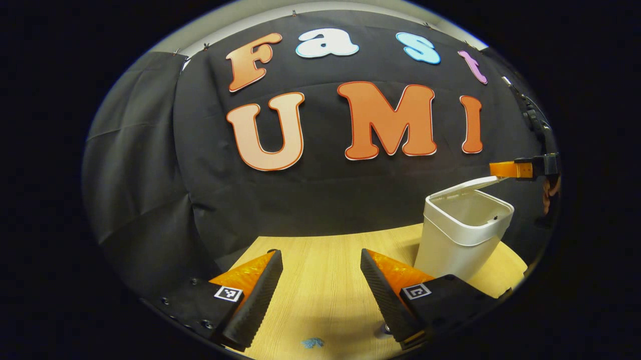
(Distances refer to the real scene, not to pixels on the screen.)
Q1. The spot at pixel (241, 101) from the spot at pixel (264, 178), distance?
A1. 33.9 cm

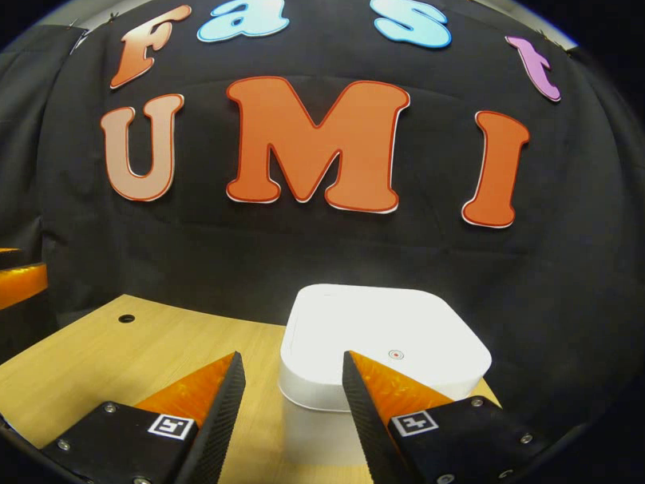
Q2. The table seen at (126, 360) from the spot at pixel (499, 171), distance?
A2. 97.0 cm

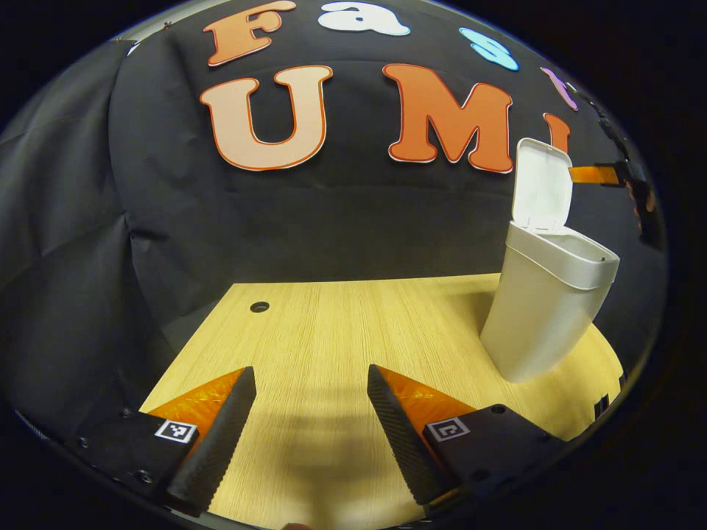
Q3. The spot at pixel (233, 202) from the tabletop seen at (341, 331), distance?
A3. 43.8 cm

